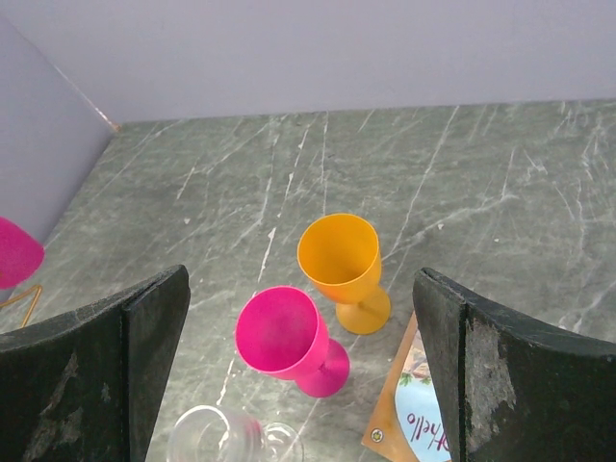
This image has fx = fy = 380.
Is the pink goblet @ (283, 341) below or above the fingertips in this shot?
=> Below.
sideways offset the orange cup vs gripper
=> Right: 0.031 m.
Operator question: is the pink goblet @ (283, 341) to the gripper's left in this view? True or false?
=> True.
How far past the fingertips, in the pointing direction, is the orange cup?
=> 0.177 m.
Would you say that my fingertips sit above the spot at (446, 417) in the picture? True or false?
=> True.
